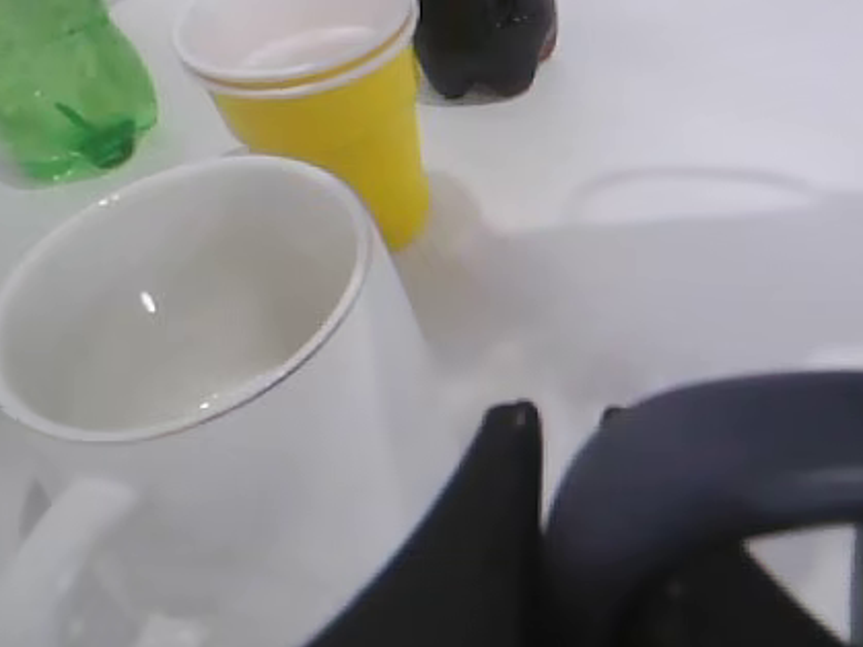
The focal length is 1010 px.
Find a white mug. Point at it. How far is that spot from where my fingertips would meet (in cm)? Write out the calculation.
Where the fingertips would meet: pixel (567, 507), depth ≈ 12.0 cm
White mug: pixel (202, 351), depth ≈ 27.0 cm
Ahead = object depth - fingertip depth = 27.0 - 12.0 = 15.0 cm
Right of the fingertips ≈ -9.3 cm
Down from the fingertips ≈ 0.3 cm
Straight-line distance = sqrt(ahead^2 + right^2 + down^2) = sqrt(15.0^2 + (-9.3)^2 + 0.3^2) = 17.7 cm
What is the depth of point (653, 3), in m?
0.446
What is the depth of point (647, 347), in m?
0.297
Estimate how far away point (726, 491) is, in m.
0.077
